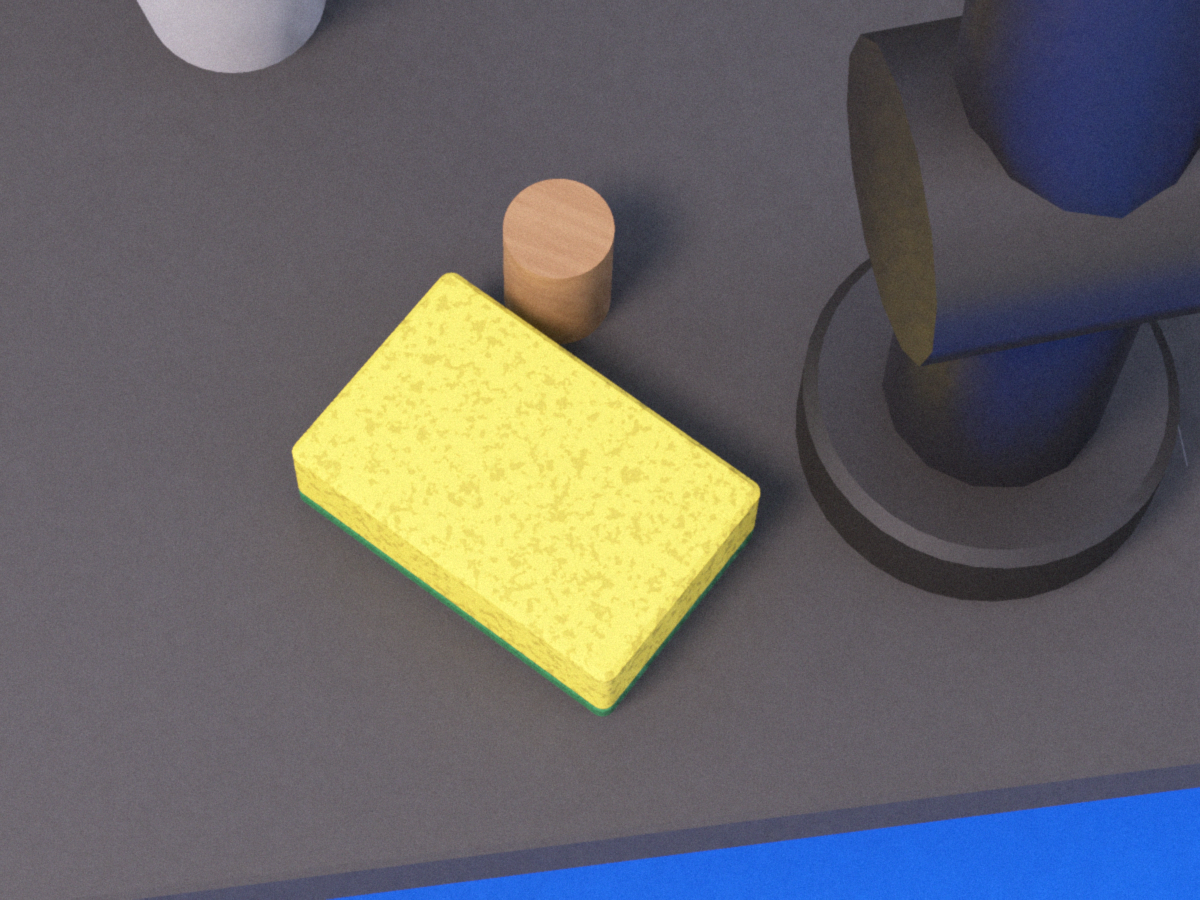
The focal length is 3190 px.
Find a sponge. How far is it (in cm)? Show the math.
Position in the image: (526, 492)
Endpoints: (361, 369), (692, 611)
Size in the image = sqrt((692 - 361)^2 + (611 - 369)^2) = 410 px
Actual size ≈ 11.7 cm
Depth = focal length * actual size / size in the image = 3190 * 11.7 / 410 = 91.0 cm
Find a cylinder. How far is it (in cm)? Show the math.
Position in the image: (558, 258)
Endpoints: (504, 261), (612, 261)
Size in the image = 612 - 504 = 108 px
Actual size ≈ 3.1 cm
Depth = focal length * actual size / size in the image = 3190 * 3.1 / 108 = 91.6 cm
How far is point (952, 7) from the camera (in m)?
1.003
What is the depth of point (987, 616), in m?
0.924
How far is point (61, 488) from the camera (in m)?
0.933
